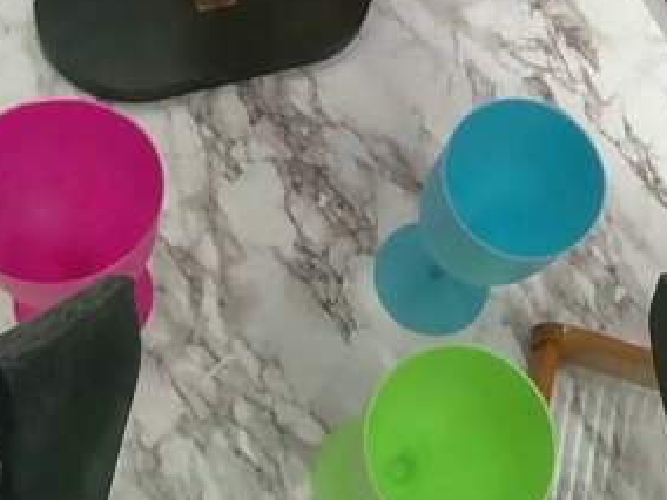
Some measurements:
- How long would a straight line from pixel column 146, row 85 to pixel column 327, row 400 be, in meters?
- 0.220 m
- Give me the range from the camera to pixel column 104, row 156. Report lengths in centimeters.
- 43.2 cm
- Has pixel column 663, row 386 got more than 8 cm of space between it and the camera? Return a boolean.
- true
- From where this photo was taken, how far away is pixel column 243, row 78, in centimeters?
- 60.0 cm
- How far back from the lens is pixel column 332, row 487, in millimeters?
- 524 mm
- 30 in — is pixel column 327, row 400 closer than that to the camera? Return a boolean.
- true
